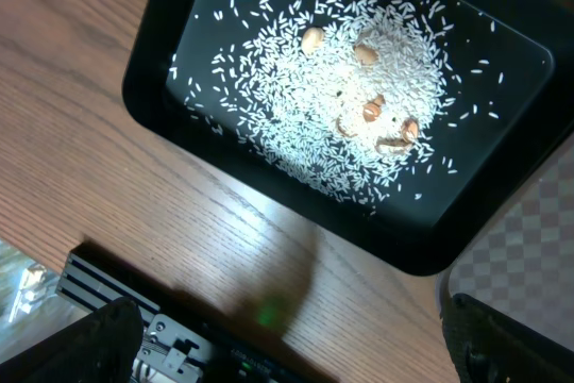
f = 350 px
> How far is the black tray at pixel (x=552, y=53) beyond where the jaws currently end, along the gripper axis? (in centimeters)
17.2 cm more.
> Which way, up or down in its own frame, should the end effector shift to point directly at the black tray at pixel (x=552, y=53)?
It's up.
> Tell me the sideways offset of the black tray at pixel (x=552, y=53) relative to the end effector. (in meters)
0.174 m right, roughly.
